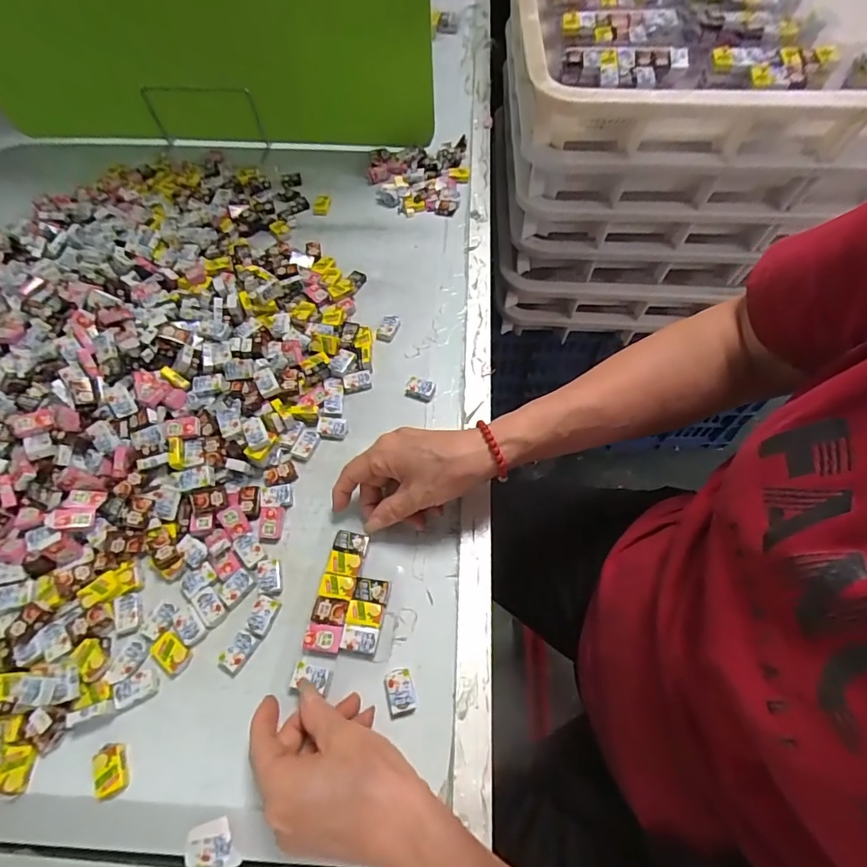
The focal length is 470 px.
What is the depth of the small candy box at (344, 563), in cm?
36.1
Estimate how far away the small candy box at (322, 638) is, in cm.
33.7
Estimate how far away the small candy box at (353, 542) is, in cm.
37.3
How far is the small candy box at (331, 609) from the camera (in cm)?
34.6
